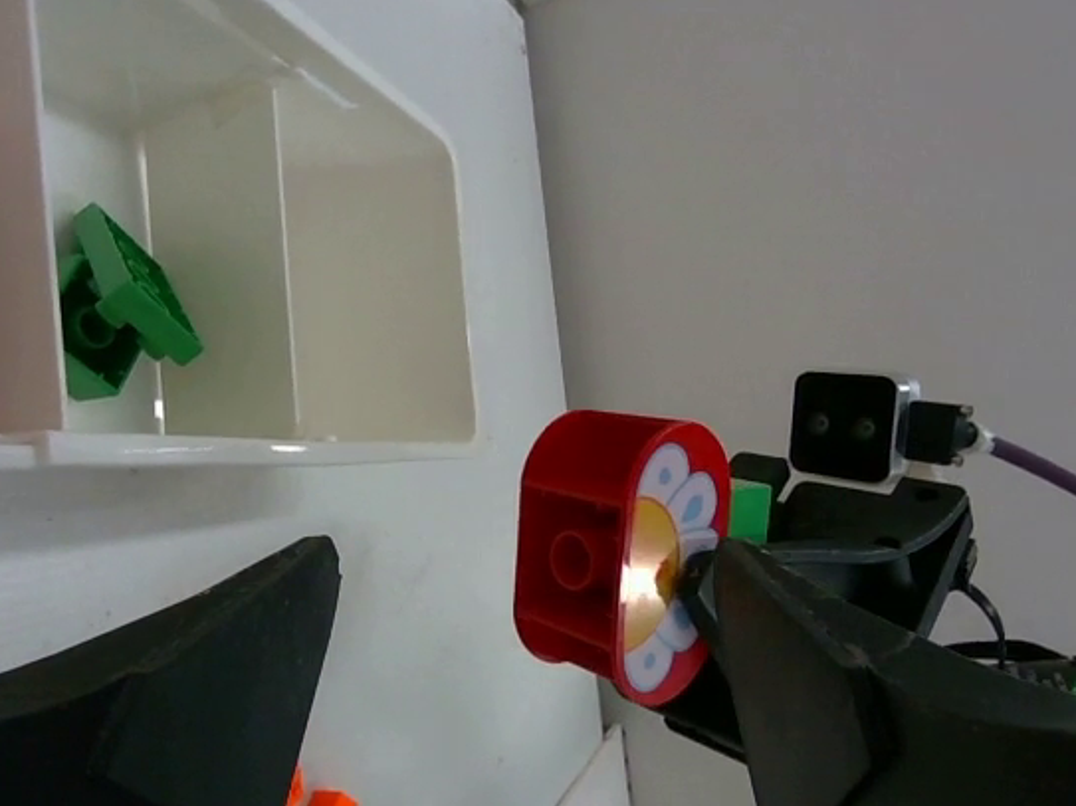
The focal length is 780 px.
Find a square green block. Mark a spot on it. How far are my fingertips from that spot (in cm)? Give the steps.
Where the fingertips would meet: pixel (534, 553), depth ≈ 14.9 cm
Square green block: pixel (139, 300), depth ≈ 22.4 cm
Ahead = object depth − fingertip depth = 22.4 − 14.9 = 7.5 cm
Right of the fingertips ≈ -11.8 cm
Down from the fingertips ≈ -6.5 cm
Straight-line distance = √(ahead² + right² + down²) = √(7.5² + (-11.8)² + (-6.5)²) = 15.4 cm
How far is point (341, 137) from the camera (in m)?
0.31
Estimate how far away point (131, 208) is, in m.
0.28
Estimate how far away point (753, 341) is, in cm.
71.0
